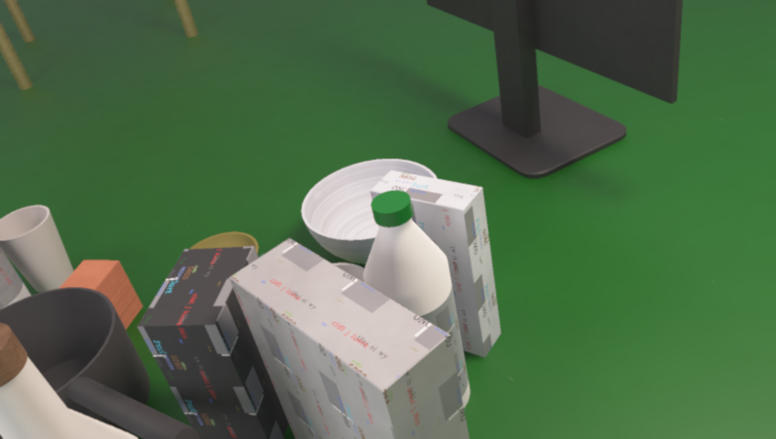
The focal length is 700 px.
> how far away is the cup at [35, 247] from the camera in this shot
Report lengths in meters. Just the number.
0.846
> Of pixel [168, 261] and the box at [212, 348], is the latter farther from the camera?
nope
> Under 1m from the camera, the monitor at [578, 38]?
yep
